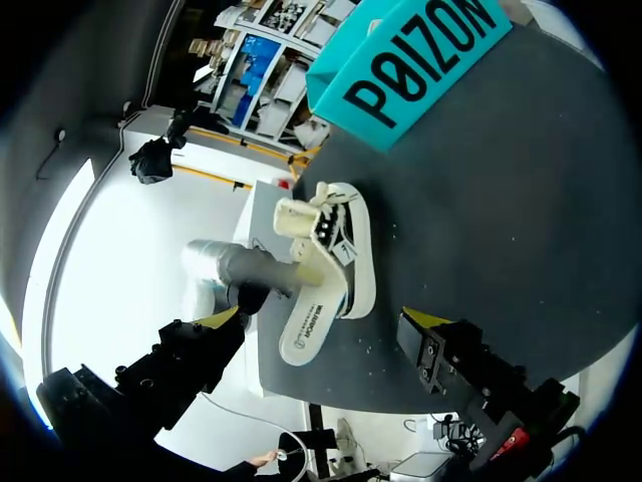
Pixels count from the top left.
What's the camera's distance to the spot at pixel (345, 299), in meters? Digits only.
0.29

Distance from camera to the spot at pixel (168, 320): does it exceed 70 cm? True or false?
true

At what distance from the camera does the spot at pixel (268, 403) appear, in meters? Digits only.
1.30

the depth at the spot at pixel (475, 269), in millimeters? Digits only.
182

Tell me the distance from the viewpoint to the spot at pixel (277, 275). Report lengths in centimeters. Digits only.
35

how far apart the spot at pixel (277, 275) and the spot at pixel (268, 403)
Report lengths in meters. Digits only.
1.63

